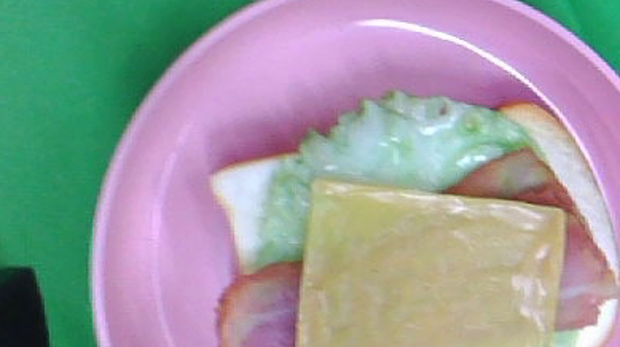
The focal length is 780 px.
### Please report the distance between the fingertips and the plate at (x=324, y=43). Tell me briefly.
Something like 0.180 metres.

